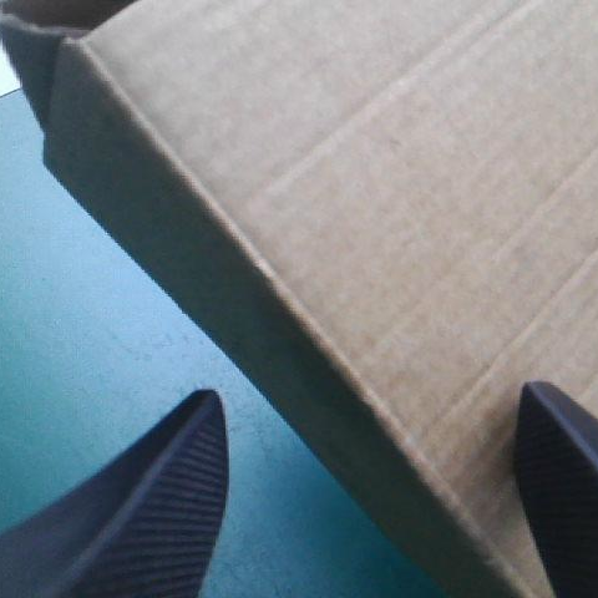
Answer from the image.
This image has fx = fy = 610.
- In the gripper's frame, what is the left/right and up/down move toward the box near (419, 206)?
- right: 0.3 inches, up: 1.6 inches
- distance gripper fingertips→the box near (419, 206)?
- 1.7 inches
